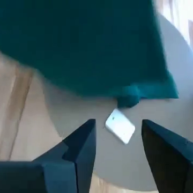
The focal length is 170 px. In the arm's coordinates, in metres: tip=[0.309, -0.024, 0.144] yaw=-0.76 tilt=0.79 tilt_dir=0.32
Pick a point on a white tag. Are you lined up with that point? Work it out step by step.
White tag: at (120, 127)
Spot straight below the gripper: (67, 144)
Error right in the image ≈ 0.086 m
Error up in the image ≈ 0.029 m
Image right, in the arm's axes = (cos(yaw), sin(yaw)) = (cos(-0.76), sin(-0.76)) = (0.725, -0.689)
Image up, in the arm's axes = (-sin(yaw), cos(yaw)) = (0.689, 0.725)
Move = error right * image right + error up * image up = 0.086 * (0.725, -0.689) + 0.029 * (0.689, 0.725) = (0.082, -0.038) m
Target = tip + move = (0.309, -0.024) + (0.082, -0.038) = (0.391, -0.062) m
Distance to move = sqrt(0.082^2 + (-0.038)^2) = 0.090 m
Lined up (within 0.02 m)? 0.090 >= 0.02, so no
